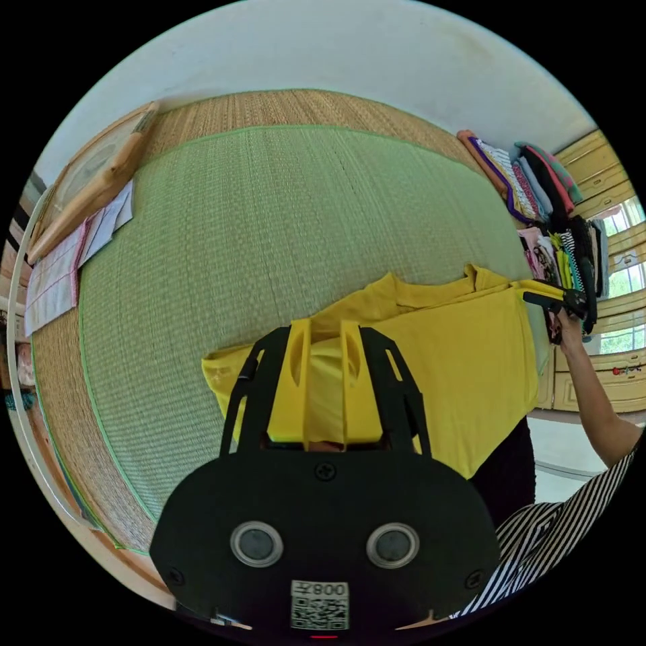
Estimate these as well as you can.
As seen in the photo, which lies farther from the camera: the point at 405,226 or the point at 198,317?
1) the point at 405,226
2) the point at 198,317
1
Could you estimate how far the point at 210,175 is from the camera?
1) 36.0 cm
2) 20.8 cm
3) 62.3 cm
2
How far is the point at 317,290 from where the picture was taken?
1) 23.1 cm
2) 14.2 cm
1
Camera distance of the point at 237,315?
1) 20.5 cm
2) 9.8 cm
1
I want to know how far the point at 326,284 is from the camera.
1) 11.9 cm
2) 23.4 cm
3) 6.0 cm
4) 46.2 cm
2
